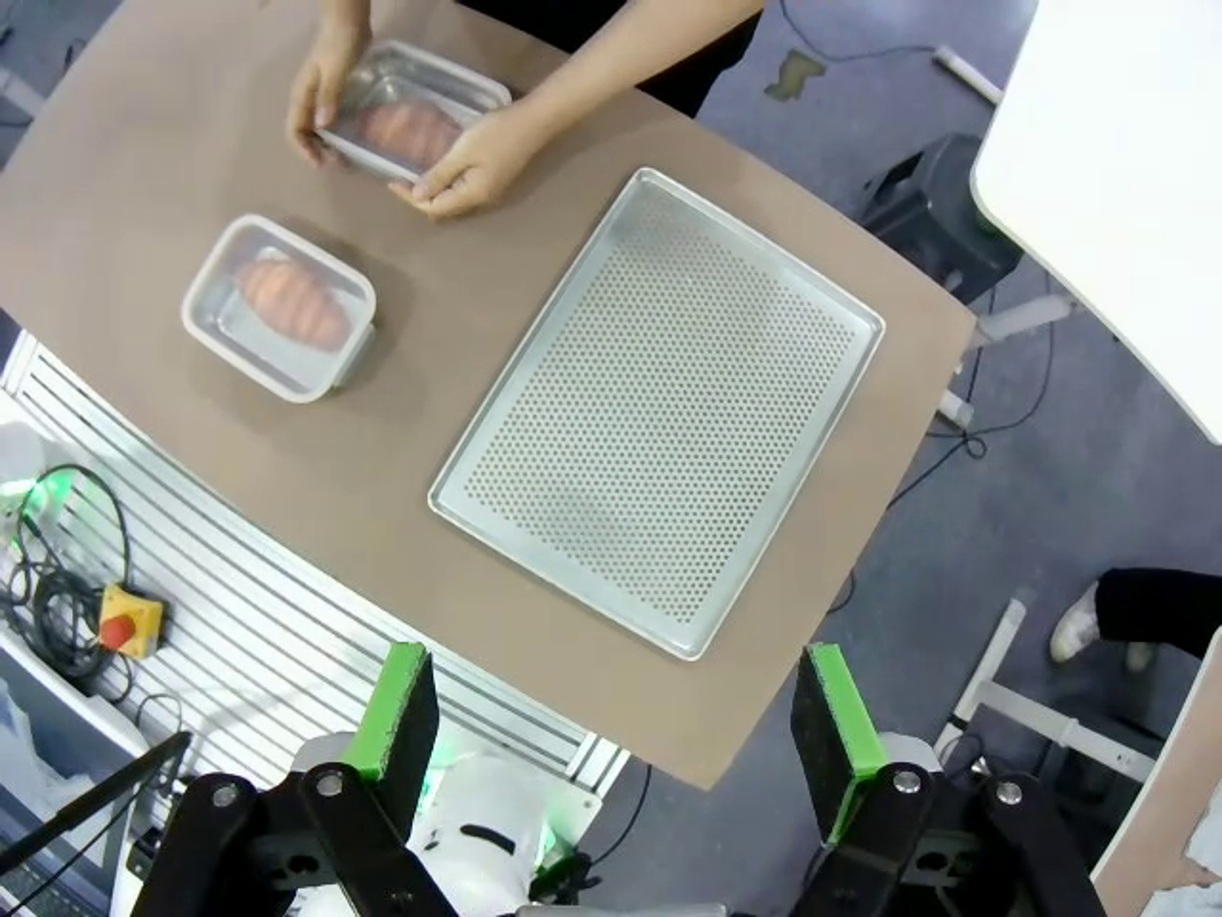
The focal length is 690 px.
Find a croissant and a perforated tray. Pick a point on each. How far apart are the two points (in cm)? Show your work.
Croissant: pixel (287, 295), depth ≈ 60.4 cm
Perforated tray: pixel (642, 444), depth ≈ 66.5 cm
Difference across the image ≈ 37.3 cm
Depth difference = 66.5 - 60.4 = 6.1 cm
Straight-line distance = sqrt(difference across the image^2 + depth difference^2) = sqrt(37.3^2 + 6.1^2) = 37.8 cm
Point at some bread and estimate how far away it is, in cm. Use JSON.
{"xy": [413, 132], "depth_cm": 61.1}
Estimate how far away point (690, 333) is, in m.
0.670
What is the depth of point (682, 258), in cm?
67.1
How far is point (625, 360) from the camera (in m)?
0.665
